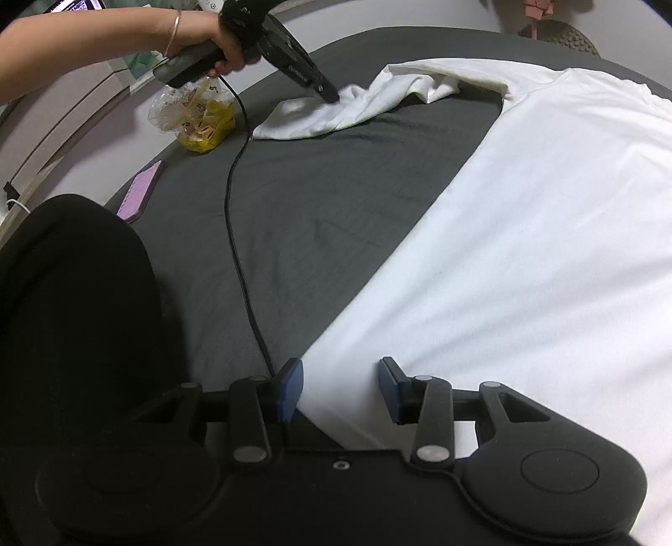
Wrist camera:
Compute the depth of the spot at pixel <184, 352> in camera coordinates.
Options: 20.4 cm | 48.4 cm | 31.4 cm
20.4 cm
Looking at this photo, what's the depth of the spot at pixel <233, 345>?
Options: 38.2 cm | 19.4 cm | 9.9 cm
19.4 cm
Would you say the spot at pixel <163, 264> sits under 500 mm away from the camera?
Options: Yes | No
Yes
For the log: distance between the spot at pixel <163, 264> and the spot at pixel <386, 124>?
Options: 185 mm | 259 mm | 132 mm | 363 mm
259 mm
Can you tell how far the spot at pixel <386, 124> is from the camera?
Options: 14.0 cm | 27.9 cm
27.9 cm
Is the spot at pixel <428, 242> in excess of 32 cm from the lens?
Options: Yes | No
No
